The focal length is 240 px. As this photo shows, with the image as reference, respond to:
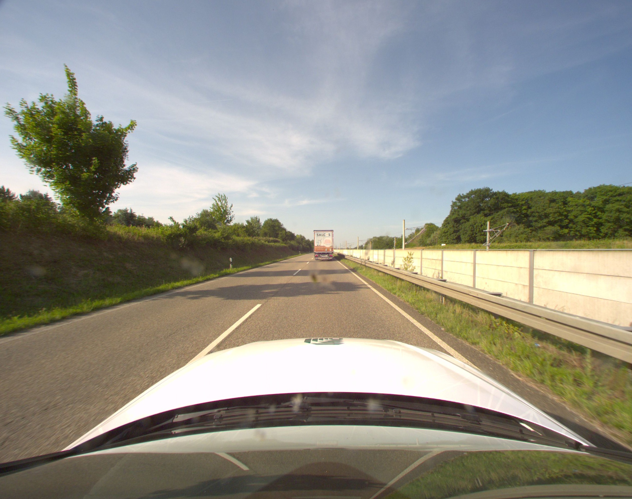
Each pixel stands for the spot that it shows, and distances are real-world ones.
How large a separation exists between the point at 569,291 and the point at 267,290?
558 inches

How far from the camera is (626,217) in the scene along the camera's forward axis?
6896 centimetres

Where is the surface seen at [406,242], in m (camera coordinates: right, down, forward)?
(12.94, -0.80, 35.73)

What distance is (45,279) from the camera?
8018 millimetres

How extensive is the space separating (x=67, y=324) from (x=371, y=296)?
7.37m

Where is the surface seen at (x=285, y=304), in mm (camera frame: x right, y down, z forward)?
(-976, 1567, 6617)

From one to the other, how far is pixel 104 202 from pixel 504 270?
78.4 ft

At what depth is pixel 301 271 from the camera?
16.9m

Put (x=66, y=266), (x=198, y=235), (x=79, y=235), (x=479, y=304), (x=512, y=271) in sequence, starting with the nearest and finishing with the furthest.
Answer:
(x=479, y=304), (x=66, y=266), (x=79, y=235), (x=512, y=271), (x=198, y=235)

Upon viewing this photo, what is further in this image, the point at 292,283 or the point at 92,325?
the point at 292,283

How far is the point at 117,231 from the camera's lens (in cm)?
1440

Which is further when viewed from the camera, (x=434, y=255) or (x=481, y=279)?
(x=434, y=255)

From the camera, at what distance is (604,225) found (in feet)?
257

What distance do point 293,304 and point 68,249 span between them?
10.6 metres

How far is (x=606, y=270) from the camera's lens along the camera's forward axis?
9.92 m

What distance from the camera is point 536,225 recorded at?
3135 inches

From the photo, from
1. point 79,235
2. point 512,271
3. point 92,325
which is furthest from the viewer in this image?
point 512,271

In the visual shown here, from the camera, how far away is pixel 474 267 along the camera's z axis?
18.6m

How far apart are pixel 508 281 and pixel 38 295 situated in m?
22.1

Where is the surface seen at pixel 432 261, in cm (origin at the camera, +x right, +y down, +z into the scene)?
(1219, 139, 2574)

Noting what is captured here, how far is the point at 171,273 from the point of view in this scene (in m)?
13.8

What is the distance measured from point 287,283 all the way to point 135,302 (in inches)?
221

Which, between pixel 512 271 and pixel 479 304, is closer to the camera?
pixel 479 304
